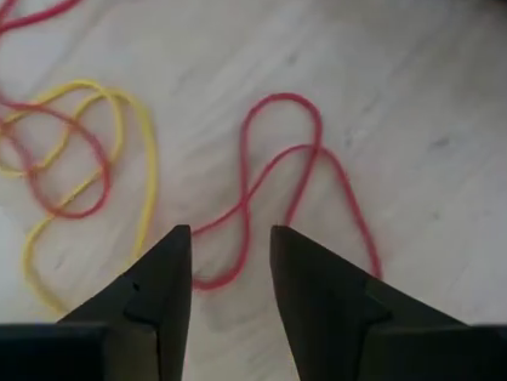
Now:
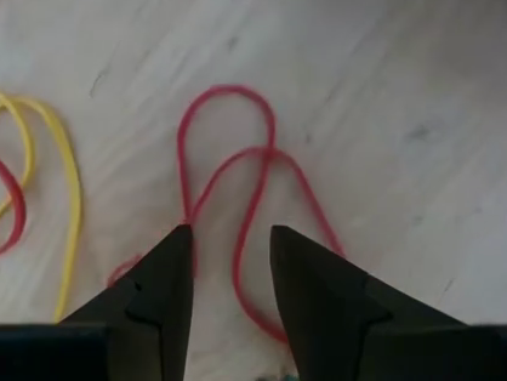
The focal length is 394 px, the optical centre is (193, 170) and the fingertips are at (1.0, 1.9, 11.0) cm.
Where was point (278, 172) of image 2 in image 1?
[321, 167]
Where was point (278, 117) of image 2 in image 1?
[324, 121]
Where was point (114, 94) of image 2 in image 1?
[192, 93]
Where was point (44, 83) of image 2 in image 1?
[136, 79]
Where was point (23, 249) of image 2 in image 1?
[105, 214]
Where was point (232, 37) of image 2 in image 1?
[291, 54]
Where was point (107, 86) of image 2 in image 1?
[186, 87]
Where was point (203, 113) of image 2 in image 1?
[263, 114]
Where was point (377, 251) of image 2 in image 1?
[401, 240]
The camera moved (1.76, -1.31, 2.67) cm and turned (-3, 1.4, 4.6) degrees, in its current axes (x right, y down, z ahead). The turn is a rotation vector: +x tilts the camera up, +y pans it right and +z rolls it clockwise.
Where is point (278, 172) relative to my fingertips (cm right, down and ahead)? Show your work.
In image 1: (321, 167)
Lens distortion: small
With the camera's turn undone = (321, 167) rotated by (3, -1.4, -4.6) degrees = (309, 137)
Disparity in y = 137 - 172 = -35 px
Pixels from centre = 137 - 170 = -33 px
Depth = (focal length * move down - pixels from centre * move ahead) / disparity = (394 * (-1.31) - (-33) * 2.67) / (-35) = (-516.14 - (-88.11)) / (-35) = -428.03 / (-35) = 12.2 cm
Right of the camera = (x - centre x) * depth / focal length = (278 - 193) * 12.2 / 394 = 2.6 cm
Down from the camera = (y - centre y) * depth / focal length = (172 - 170) * 12.2 / 394 = 0.1 cm
From the fingertips = (right, down, depth) - fingertips = (2.6, 0.1, 12.2) - (1.0, 1.9, 11.0) = (1.6, -1.8, 1.2) cm
Between the fingers? no
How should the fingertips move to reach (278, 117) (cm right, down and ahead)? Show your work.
In image 1: (324, 121)
Lens distortion: small
With the camera's turn undone = (324, 121) rotated by (3, -1.4, -4.6) degrees = (309, 90)
Disparity in x = 309 - 278 = 31 px
Pixels from centre = 309 - 193 = 116 px
Depth = (focal length * move right - pixels from centre * move ahead) / disparity = (394 * 1.76 - 116 * 2.67) / 31 = (693.44 - 309.72) / 31 = 383.72 / 31 = 12.4 cm
Right of the camera = (x - centre x) * depth / focal length = (278 - 193) * 12.4 / 394 = 2.7 cm
Down from the camera = (y - centre y) * depth / focal length = (117 - 170) * 12.4 / 394 = -1.7 cm
From the fingertips = (right, down, depth) - fingertips = (2.7, -1.7, 12.4) - (1.0, 1.9, 11.0) = (1.7, -3.6, 1.4) cm
Between the fingers? no
